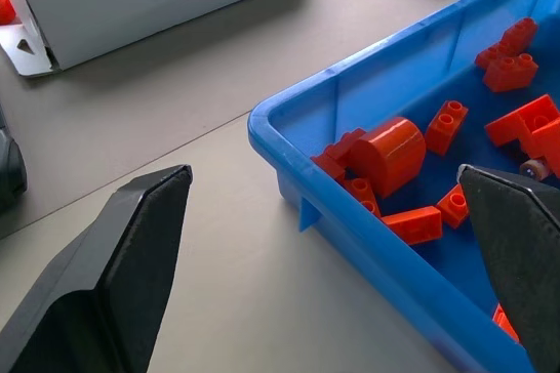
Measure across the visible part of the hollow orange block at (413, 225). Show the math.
Actual span ~ 1.6 cm
Opposite edges: (410, 211), (417, 243)
Span in pixels = sqrt((417 - 410)**2 + (243 - 211)**2) = 33 px
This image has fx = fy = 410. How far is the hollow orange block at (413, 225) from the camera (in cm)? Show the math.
Distance from the camera = focal length * actual span / span in pixels = 410 * 1.6 / 33 = 19.9 cm
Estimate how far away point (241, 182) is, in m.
0.231
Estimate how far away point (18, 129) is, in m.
0.257
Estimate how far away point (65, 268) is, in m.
0.062
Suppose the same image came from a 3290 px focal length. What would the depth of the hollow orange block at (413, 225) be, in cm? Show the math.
Distance from the camera = focal length * actual span / span in pixels = 3290 * 1.6 / 33 = 159.5 cm
